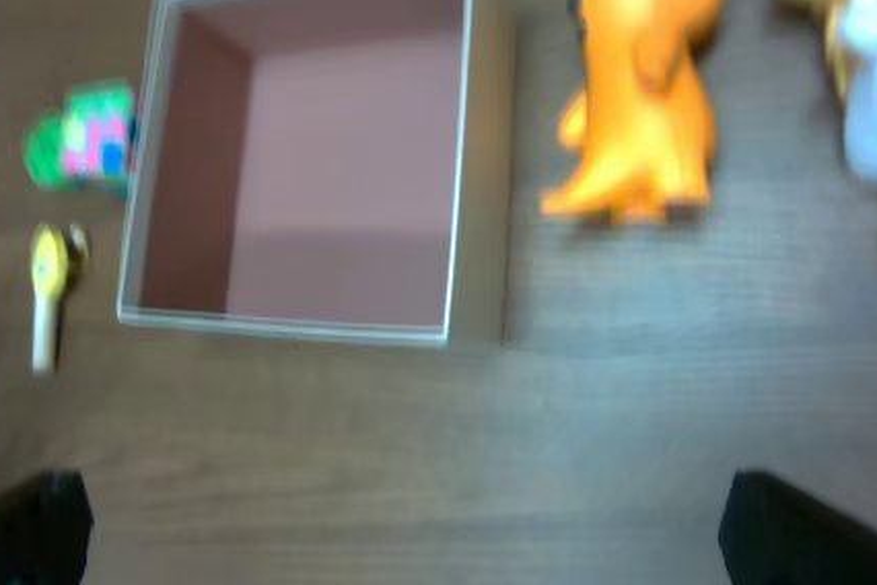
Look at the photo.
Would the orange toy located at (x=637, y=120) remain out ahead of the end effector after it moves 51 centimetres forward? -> No
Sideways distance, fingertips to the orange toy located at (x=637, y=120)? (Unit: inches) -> 4.2 inches right
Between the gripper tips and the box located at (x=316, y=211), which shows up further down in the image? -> The gripper tips
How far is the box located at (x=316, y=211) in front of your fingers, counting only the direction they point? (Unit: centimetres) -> Roughly 33.0 centimetres
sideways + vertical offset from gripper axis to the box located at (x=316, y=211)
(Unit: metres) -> 0.053 metres left and 0.076 metres down
